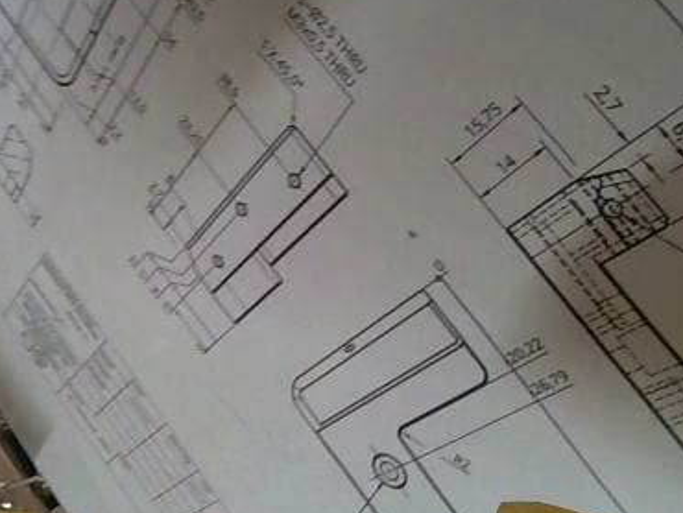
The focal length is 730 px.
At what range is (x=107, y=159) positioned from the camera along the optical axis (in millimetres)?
154

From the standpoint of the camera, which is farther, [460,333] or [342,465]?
[342,465]

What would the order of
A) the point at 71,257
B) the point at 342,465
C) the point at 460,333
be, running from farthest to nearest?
the point at 71,257, the point at 342,465, the point at 460,333

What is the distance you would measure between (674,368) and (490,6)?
0.176ft

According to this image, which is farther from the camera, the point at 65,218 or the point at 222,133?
the point at 65,218

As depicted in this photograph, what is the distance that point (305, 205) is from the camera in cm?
12.8

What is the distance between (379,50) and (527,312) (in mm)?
44

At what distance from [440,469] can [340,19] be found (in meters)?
0.078

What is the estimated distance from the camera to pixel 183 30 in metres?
0.129

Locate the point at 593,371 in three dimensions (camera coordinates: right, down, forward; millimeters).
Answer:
(36, 17, 109)

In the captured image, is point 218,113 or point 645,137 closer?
point 645,137

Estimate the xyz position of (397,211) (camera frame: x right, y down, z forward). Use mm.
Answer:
(9, -7, 118)

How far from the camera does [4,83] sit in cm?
16.6

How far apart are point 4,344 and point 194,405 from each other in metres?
0.084

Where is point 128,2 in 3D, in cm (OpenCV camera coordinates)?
(-4.0, -4.8, 13.4)

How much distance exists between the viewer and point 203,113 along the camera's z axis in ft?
0.438

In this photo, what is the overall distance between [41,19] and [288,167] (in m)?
0.069

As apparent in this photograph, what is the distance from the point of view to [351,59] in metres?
0.113

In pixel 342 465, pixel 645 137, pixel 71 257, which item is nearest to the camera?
pixel 645 137

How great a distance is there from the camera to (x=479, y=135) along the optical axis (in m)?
0.106

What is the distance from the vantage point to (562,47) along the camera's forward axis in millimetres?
96

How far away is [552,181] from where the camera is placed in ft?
0.337

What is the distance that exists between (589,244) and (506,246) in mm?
12
